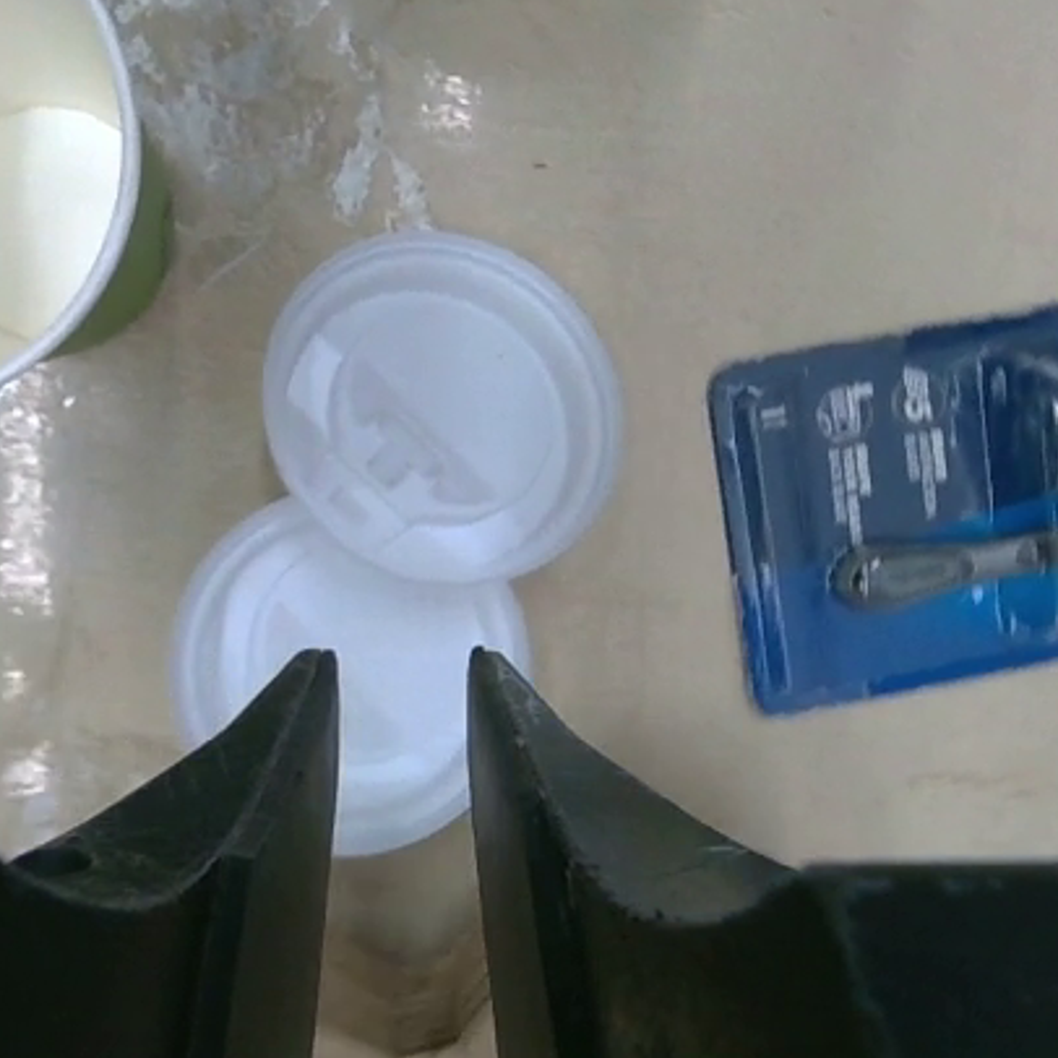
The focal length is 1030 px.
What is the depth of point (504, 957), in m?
0.10
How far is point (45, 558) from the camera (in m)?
0.28
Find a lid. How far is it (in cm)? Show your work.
Location: (444, 386)
Endpoints: (264, 407), (618, 407)
Span in the image = 618 - 264 = 354 px
True span ≈ 9.3 cm
Distance from the camera = focal length * true span / span in the image = 1030 * 9.3 / 354 = 27.1 cm
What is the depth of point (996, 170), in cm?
28.0
